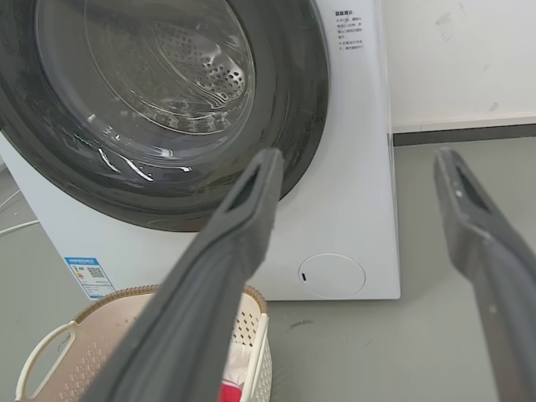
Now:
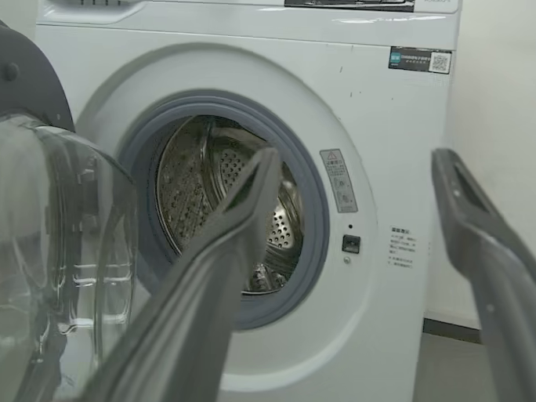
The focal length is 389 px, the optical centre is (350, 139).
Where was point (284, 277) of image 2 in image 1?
[248, 105]
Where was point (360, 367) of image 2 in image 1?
[340, 159]
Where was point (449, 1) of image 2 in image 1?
out of view
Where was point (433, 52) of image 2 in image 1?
out of view
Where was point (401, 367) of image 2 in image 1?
[375, 146]
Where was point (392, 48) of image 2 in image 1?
out of view
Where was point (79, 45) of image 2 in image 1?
out of view
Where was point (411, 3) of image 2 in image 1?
out of view
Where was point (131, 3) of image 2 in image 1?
out of view
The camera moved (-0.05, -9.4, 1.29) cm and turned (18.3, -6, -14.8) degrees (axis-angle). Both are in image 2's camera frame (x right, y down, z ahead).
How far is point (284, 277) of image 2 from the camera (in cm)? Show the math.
Match in image 1: (248, 105)
Lens distortion: small
Corrected for the turn = (248, 105) rotated by (-18.3, 6, 14.8) degrees = (285, 209)
Parallax in y = 209 - 277 = -68 px
Pixels from centre = 209 - 139 = 70 px
Depth = (focal length * move down - pixels from centre * move ahead) / parallax = (389 * (-9.4) - 70 * 1.29) / (-68) = (-3656.6 - 90.3) / (-68) = -3746.9 / (-68) = 55.1 cm
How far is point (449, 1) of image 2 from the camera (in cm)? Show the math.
Match in image 1: out of view, so can't triangulate
Estimated depth: about 41.4 cm
